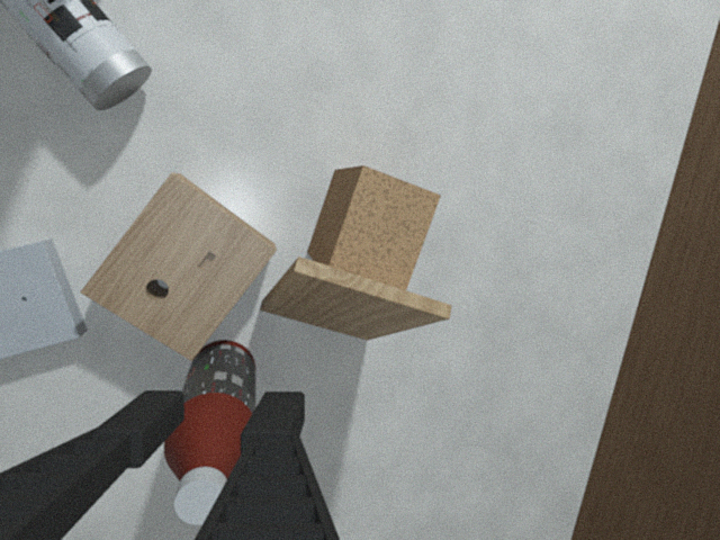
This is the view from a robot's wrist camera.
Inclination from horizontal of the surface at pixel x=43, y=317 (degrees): 0°
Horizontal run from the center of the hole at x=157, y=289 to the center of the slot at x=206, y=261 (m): 0.048 m
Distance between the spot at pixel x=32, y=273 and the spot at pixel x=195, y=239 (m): 0.145 m
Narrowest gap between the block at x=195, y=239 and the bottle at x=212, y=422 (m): 0.006 m
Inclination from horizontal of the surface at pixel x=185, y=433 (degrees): 65°
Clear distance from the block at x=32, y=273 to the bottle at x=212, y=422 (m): 0.099 m
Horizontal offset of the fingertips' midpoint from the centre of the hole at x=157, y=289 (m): 0.084 m
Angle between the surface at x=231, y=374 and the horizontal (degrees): 90°
